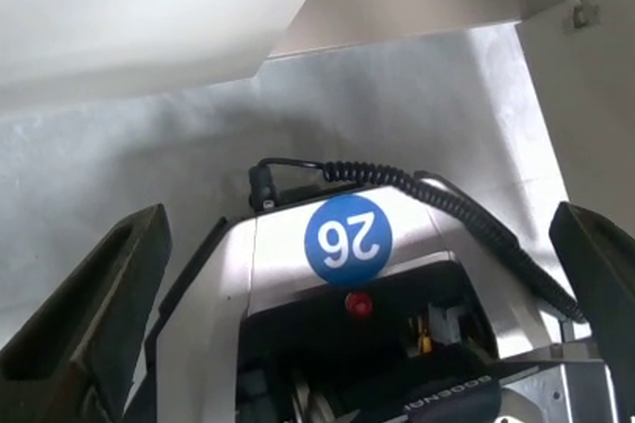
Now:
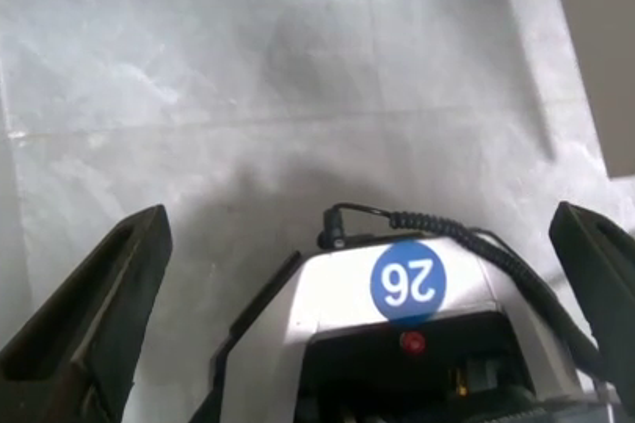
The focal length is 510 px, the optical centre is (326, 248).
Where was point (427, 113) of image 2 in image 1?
hidden
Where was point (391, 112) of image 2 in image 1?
hidden
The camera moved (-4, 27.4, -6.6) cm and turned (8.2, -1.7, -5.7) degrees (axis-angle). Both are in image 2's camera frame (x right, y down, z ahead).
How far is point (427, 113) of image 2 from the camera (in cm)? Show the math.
In image 1: hidden, so can't triangulate
Depth by eye ≈ 84.5 cm
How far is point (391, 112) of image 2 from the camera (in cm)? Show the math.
In image 1: hidden, so can't triangulate
Depth by eye ≈ 82.7 cm
